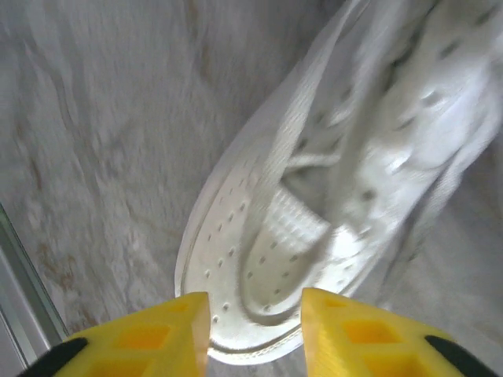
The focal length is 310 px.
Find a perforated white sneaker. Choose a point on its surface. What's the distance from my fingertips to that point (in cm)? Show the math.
Where the fingertips would meet: at (256, 305), depth ≈ 9.3 cm
Perforated white sneaker: at (376, 123), depth ≈ 10.6 cm
Ahead = object depth − fingertip depth = 10.6 − 9.3 = 1.3 cm
Right of the fingertips ≈ 4.2 cm
Down from the fingertips ≈ -5.8 cm
Straight-line distance = √(ahead² + right² + down²) = √(1.3² + 4.2² + (-5.8)²) = 7.3 cm
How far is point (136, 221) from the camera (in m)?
0.20
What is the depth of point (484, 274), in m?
0.16
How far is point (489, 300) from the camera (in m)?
0.16
